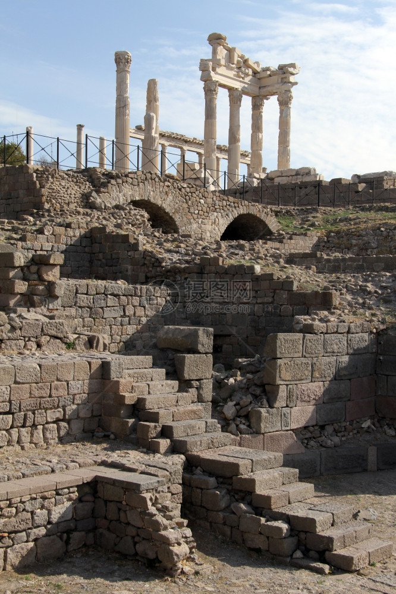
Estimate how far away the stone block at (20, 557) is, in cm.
706.6
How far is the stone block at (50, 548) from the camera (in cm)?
735.9
